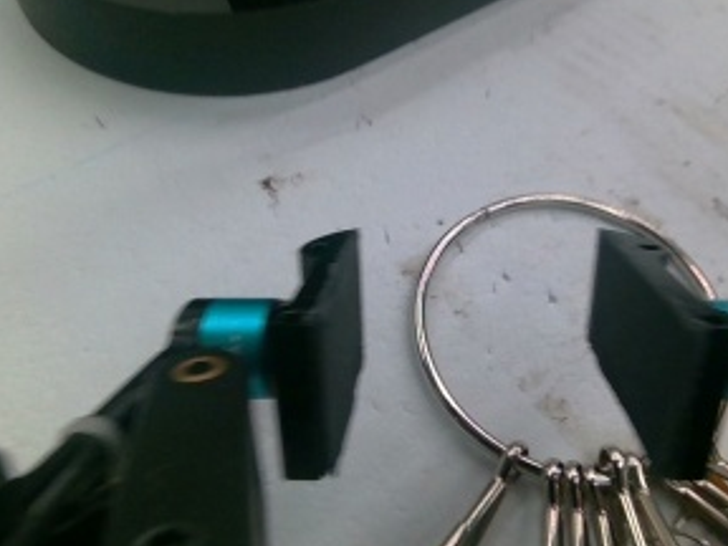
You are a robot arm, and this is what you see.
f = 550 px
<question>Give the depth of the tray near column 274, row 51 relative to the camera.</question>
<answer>It's about 174 mm away.</answer>
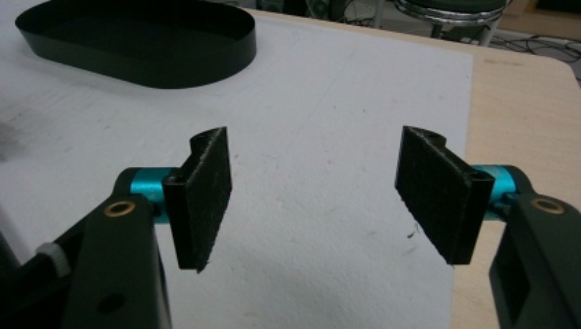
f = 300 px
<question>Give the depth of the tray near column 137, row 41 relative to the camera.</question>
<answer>It's about 363 mm away.</answer>
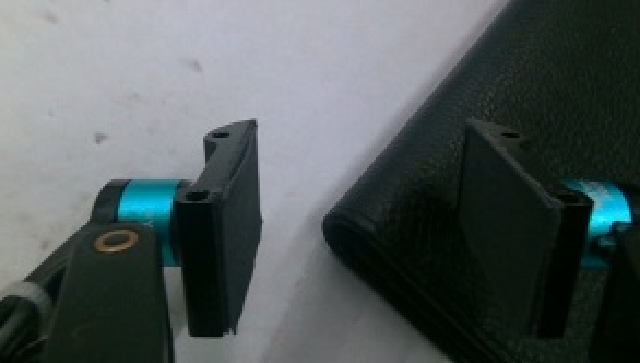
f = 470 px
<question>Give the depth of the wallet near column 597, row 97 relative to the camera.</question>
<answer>It's about 160 mm away.</answer>
